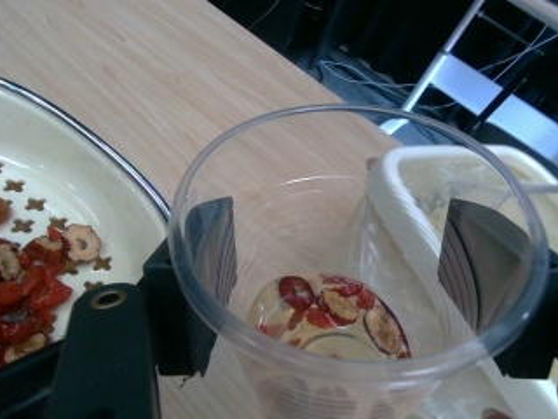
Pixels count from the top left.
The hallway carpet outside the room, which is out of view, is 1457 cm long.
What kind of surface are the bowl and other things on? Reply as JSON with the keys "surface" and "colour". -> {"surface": "wood-grain table", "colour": "light brown"}
Which one's nearer, the surface at (281, 48) or the surface at (356, 79)? -> the surface at (281, 48)
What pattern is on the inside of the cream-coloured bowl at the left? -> Small flower-shaped or cross-shaped holes
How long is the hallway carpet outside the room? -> 1457 cm
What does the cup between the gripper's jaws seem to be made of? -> Clear plastic
